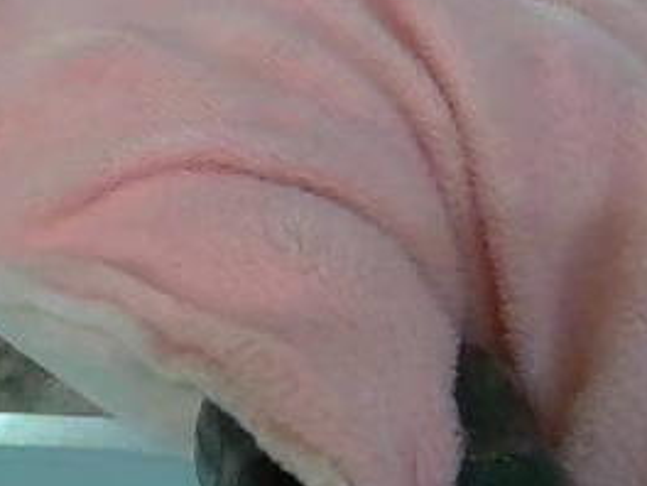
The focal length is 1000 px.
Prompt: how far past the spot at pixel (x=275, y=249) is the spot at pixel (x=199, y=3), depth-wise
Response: 1.3 inches.

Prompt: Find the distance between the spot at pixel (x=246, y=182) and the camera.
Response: 3.4 inches.

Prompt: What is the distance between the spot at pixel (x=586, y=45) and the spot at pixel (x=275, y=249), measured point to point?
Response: 2.3 inches.

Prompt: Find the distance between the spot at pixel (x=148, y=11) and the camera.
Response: 4.4 inches.

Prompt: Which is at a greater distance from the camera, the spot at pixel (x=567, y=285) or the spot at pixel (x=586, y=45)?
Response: The spot at pixel (x=586, y=45).

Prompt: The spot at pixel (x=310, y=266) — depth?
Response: 3.0 inches.

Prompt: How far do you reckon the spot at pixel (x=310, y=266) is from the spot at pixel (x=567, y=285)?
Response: 1.3 inches.

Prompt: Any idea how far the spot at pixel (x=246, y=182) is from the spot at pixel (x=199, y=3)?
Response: 1.3 inches.

